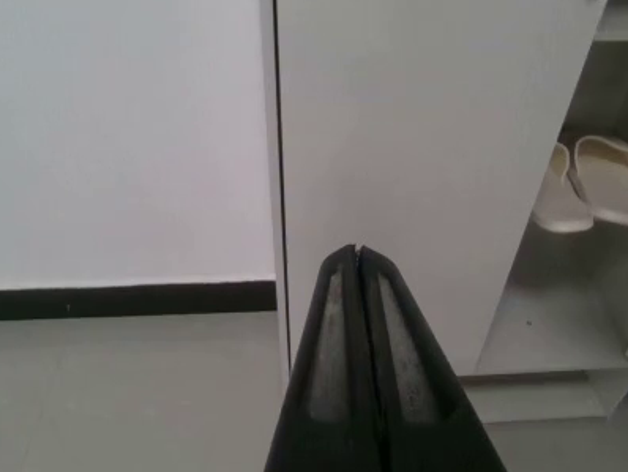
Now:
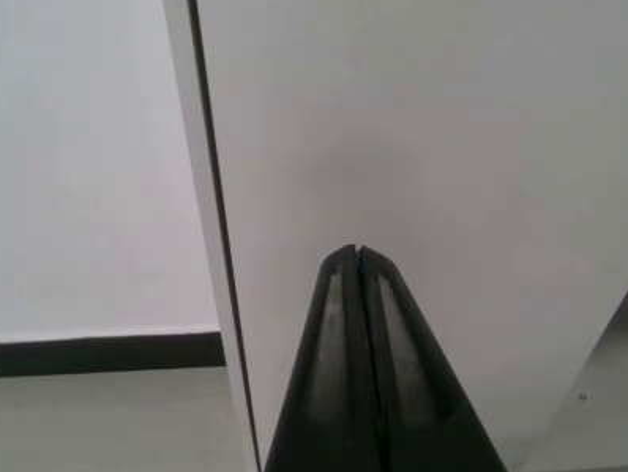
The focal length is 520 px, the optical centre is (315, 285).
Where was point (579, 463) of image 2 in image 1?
[518, 362]
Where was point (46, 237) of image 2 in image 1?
[130, 204]
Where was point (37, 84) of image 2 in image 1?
[139, 92]
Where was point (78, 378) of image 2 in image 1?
[140, 319]
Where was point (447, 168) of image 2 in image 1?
[413, 141]
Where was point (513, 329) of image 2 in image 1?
[458, 243]
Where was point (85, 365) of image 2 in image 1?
[147, 308]
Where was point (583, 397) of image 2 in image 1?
[524, 320]
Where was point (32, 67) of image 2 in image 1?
[137, 80]
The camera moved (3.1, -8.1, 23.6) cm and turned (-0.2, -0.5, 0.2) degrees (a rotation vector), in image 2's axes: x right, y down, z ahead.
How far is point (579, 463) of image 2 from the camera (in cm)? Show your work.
Match in image 1: (518, 362)
Lens distortion: small
Corrected for the turn = (518, 362) rotated by (0.2, 0.5, -0.2) degrees = (523, 360)
Shift in y = 360 - 463 = -103 px
Pixels from centre = 360 - 285 = 75 px
Depth = (focal length × move down - pixels from centre × move ahead) / shift = (520 × (-8.1) - 75 × 23.6) / (-103) = (-4212 - 1770) / (-103) = -5982 / (-103) = 58.1 cm
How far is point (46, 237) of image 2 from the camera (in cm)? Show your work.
Match in image 1: (130, 204)
Lens distortion: small
Corrected for the turn = (130, 204) rotated by (0.2, 0.5, -0.2) degrees = (135, 203)
Shift in x = 135 - 46 = 89 px
Pixels from centre = 135 - 315 = -180 px
Depth = (focal length × move right - pixels from centre × move ahead) / shift = (520 × 3.1 - (-180) × 23.6) / 89 = (1612 - (-4248)) / 89 = 5860 / 89 = 65.8 cm
